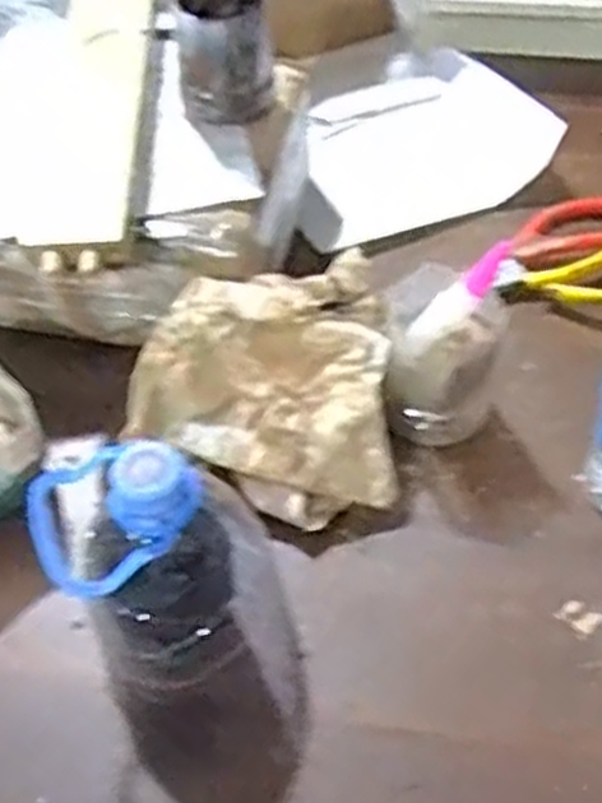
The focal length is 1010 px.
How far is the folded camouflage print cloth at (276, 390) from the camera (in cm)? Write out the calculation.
Opposite edges: (304, 275), (304, 531)
Real span: about 14.6 cm
Apparent span = 531 - 275 = 256 px
Distance = focal length * real span / apparent span = 1010 * 14.6 / 256 = 57.6 cm
